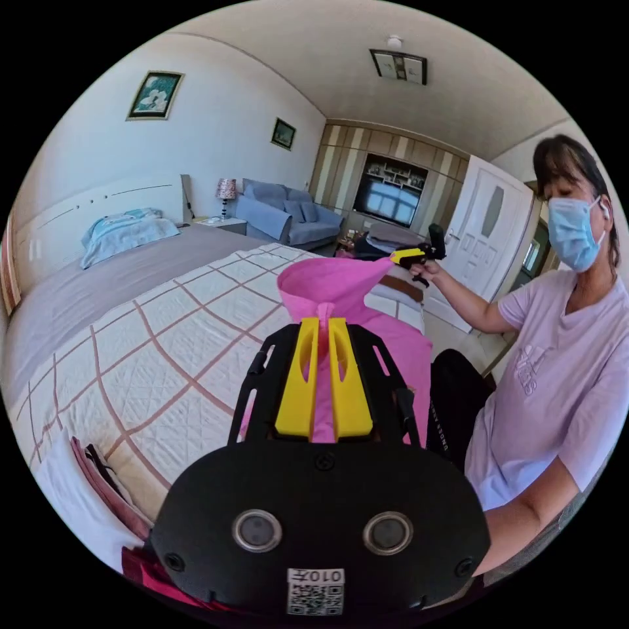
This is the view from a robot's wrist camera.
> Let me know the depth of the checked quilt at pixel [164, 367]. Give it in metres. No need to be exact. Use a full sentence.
Seen from the camera, the checked quilt at pixel [164, 367] lies at a depth of 0.32 m.
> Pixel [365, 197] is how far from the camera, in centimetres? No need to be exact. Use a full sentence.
Seen from the camera, pixel [365, 197] lies at a depth of 333 cm.
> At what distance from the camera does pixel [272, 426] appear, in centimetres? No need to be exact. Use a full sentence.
The camera sees pixel [272, 426] at a depth of 6 cm.
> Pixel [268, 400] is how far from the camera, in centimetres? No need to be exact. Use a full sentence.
Pixel [268, 400] sits 7 cm from the camera.
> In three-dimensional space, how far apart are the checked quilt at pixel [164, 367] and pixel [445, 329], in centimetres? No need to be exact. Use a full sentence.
The estimated distance from pixel [445, 329] to the checked quilt at pixel [164, 367] is 272 cm.
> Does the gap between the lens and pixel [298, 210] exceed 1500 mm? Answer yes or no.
yes
